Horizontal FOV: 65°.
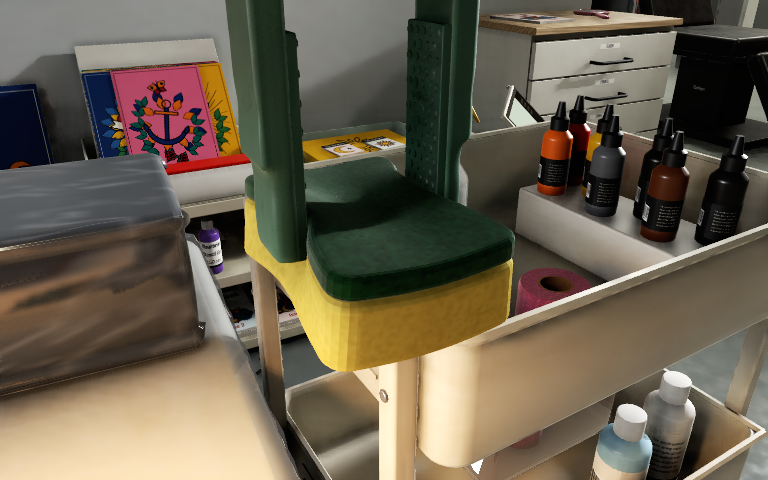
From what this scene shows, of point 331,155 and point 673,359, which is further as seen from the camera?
point 331,155

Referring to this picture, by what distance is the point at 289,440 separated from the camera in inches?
24.54

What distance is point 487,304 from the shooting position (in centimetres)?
18.5

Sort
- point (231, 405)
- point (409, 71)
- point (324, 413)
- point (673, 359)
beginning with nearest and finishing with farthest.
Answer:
point (409, 71) < point (673, 359) < point (231, 405) < point (324, 413)

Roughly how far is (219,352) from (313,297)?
40.0 cm

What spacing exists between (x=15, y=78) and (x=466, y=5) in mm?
1609

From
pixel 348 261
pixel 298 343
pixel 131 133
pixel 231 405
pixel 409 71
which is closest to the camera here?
pixel 348 261

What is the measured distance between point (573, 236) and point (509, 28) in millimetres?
1314

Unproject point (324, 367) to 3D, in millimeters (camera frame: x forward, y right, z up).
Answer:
(1527, -151, -325)

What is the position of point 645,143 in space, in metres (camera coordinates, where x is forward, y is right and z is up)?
(0.637, 0.278, 0.103)

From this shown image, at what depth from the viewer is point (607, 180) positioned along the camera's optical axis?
0.539 metres

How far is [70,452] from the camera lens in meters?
0.434

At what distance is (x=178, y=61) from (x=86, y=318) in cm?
123.9

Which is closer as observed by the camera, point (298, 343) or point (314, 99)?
point (298, 343)

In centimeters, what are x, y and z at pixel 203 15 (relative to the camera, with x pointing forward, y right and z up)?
(160.5, -48.3, 60.1)

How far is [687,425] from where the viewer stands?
59.8 centimetres

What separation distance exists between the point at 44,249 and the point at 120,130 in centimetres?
109.0

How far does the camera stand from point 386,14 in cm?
184.6

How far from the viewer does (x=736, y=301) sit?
455 millimetres

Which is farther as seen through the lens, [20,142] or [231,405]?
[20,142]

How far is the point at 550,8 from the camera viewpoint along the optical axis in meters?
2.125

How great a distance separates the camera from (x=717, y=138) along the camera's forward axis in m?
3.282

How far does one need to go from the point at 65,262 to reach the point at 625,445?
0.509m
